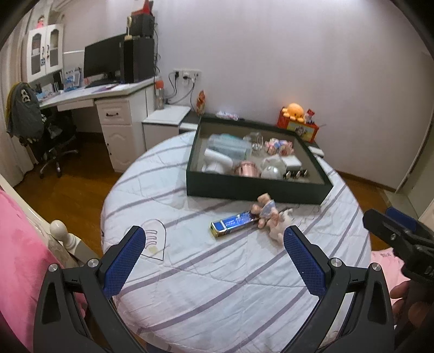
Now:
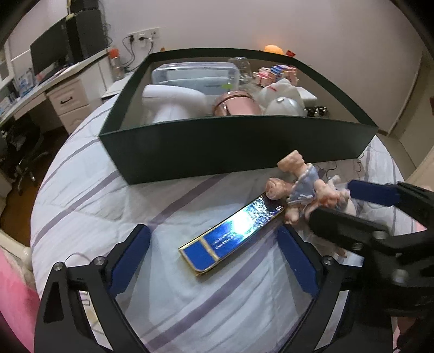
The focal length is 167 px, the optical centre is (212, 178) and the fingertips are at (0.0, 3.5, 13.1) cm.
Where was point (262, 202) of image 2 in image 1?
[249, 214]
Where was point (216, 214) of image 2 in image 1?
[227, 215]
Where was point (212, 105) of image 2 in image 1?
[235, 166]
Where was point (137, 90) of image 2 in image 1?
[196, 144]
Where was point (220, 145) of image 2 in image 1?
[235, 187]
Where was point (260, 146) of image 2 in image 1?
[253, 190]
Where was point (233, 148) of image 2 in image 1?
[240, 189]
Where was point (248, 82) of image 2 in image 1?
[260, 150]
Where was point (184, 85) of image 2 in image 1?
[223, 152]
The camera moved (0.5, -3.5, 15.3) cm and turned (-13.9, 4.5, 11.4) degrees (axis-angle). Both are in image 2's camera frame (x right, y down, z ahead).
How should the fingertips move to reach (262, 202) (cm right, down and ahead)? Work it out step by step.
Same point in image 1: (249, 214)
Lens distortion: small
Without the rotation = (249, 214) rotated by (13.9, -4.5, -11.4) degrees = (237, 167)
Shift in y = 167 − 202 = -35 px
Pixels from centre = 167 − 178 = -11 px
Depth = (focal length × move down − pixels from centre × move ahead) / shift = (167 × (-3.5) − (-11) × 15.3) / (-35) = (-584.5 − (-168.3)) / (-35) = -416.2 / (-35) = 11.9 cm
Right of the camera ≈ 3.7 cm
Down from the camera ≈ 1.8 cm
Offset = (right, down, depth) − fingertips = (3.7, 1.8, 11.9) − (0.0, 3.5, 13.1) = (3.7, -1.7, -1.2) cm
Would closing now pinch that exact spot? no
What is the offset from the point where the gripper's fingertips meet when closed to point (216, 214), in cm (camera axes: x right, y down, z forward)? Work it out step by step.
Same point in image 1: (227, 215)
Lens distortion: small
Without the rotation = (227, 215) rotated by (13.9, -4.5, -11.4) degrees = (217, 172)
Shift in y = 172 − 214 = -42 px
Pixels from centre = 172 − 178 = -6 px
Depth = (focal length × move down − pixels from centre × move ahead) / shift = (167 × (-3.5) − (-6) × 15.3) / (-42) = (-584.5 − (-91.8)) / (-42) = -492.7 / (-42) = 11.7 cm
Right of the camera = (x − centre x) × depth / focal length = (216 − 212) × 11.7 / 167 = 0.3 cm
Down from the camera = (y − centre y) × depth / focal length = (214 − 178) × 11.7 / 167 = 2.5 cm
Offset = (right, down, depth) − fingertips = (0.3, 2.5, 11.7) − (0.0, 3.5, 13.1) = (0.3, -1.0, -1.4) cm
Would closing now pinch that exact spot? maybe
